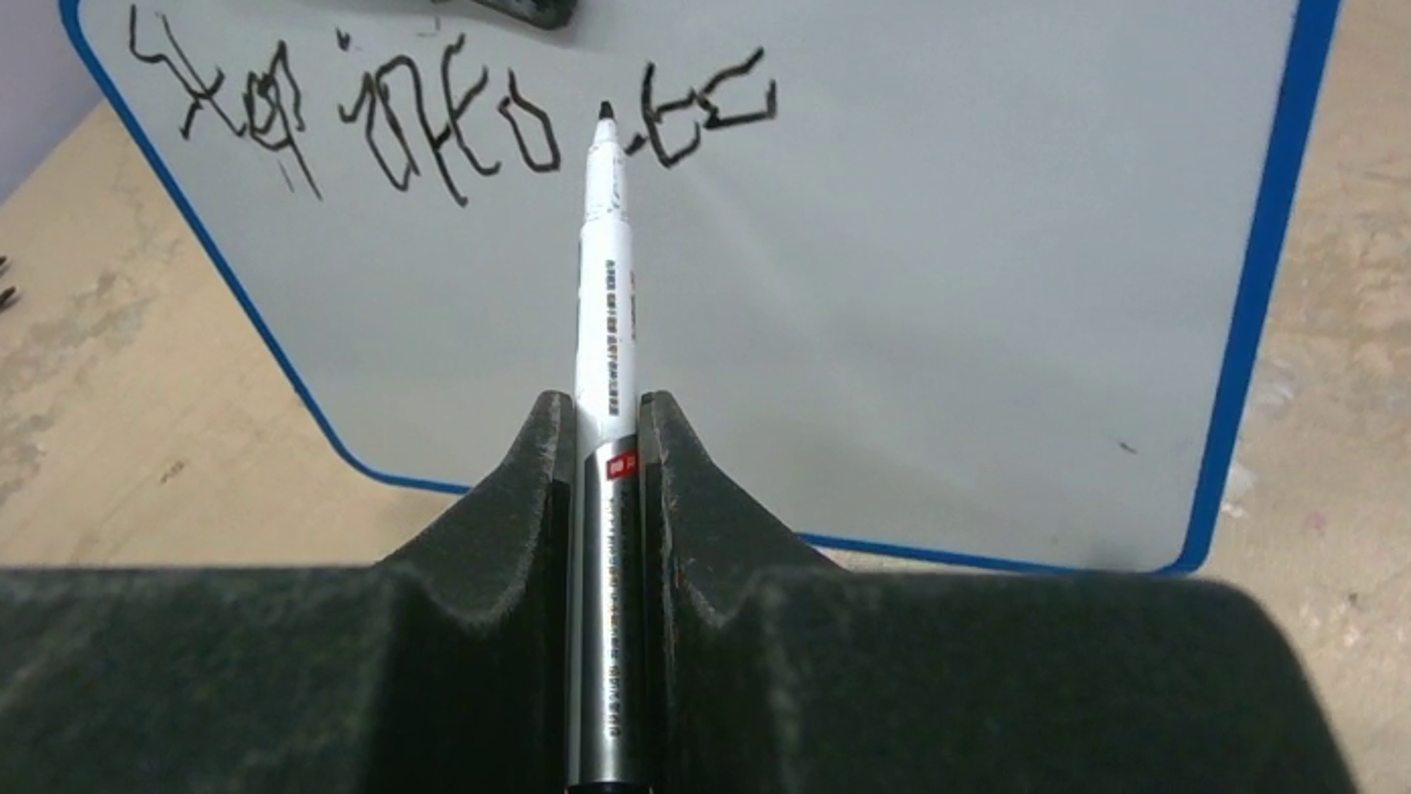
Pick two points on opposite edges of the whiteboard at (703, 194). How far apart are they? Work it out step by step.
Real size ≈ 28.7 cm
Opposite edges: (171, 194), (1292, 194)
Size in the image = 1292 - 171 = 1121 px
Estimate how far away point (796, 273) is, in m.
0.213
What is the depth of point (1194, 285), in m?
0.179
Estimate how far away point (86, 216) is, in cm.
59.3
